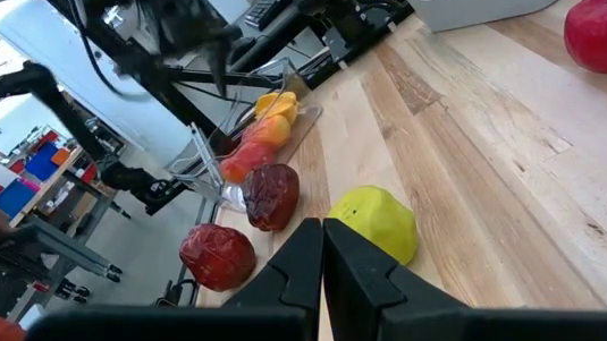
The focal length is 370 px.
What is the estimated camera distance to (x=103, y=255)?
12.643ft

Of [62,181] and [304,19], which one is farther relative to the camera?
[62,181]

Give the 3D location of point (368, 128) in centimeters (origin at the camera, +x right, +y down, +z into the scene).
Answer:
(8.6, -5.6, 50.2)

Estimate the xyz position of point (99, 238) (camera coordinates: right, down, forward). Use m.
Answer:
(-2.367, 0.788, 4.147)

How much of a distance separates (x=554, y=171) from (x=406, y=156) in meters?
0.147

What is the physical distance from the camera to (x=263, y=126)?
1.993 ft

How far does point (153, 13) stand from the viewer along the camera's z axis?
46.5 centimetres

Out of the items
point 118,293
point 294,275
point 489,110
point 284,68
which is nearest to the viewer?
point 294,275

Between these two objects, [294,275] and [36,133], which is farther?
[36,133]

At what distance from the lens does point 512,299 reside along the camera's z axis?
0.243 meters

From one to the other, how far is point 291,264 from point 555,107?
338 mm

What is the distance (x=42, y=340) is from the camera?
0.034m

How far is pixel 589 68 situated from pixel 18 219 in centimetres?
362.2

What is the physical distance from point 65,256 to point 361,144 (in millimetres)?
3410

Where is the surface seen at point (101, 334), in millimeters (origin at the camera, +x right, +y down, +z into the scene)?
(-19, 16, 34)

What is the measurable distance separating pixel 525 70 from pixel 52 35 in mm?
4319

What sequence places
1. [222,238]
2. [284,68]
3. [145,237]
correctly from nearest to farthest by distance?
[222,238] < [284,68] < [145,237]

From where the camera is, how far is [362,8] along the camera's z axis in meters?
0.686

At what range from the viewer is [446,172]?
1.162 ft

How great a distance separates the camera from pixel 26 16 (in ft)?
11.122

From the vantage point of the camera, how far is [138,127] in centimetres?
415.9

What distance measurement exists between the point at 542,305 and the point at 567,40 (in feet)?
0.711

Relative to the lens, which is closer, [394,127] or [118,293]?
[394,127]
